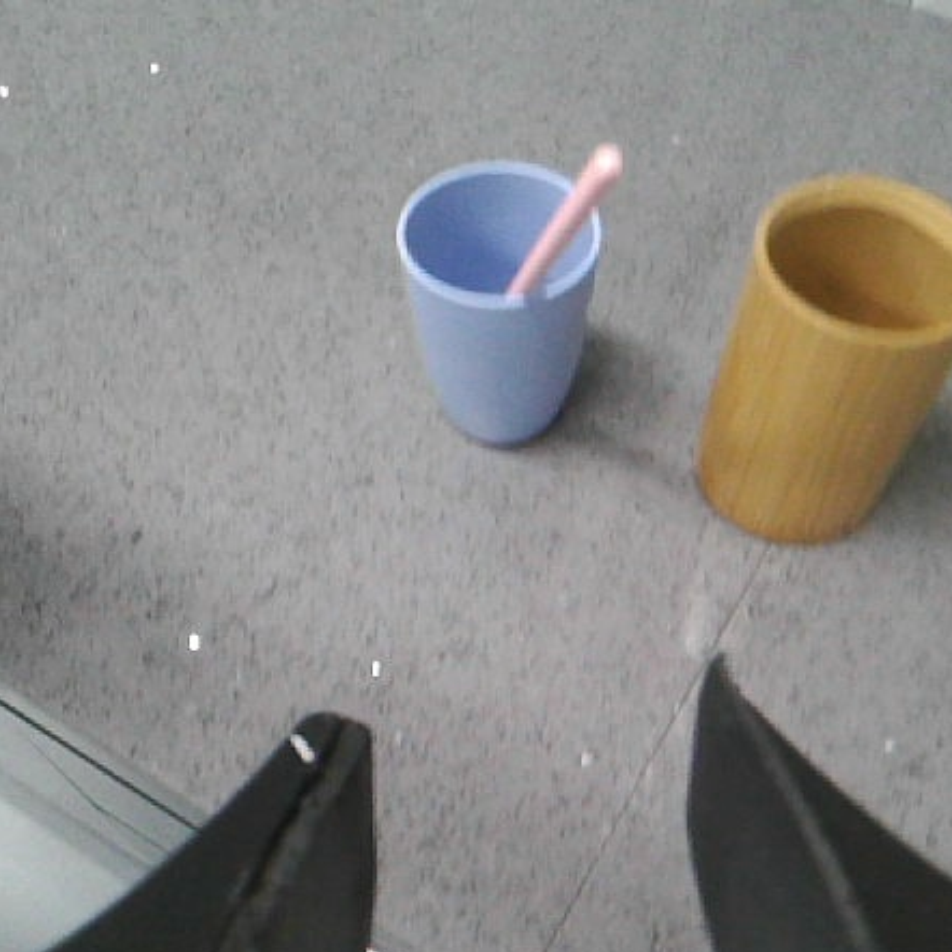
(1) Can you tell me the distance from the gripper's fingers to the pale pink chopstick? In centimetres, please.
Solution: 20.3
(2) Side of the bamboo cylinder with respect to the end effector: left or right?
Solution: right
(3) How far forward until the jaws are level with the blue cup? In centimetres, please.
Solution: 30.2
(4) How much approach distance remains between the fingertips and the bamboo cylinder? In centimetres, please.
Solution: 32.1
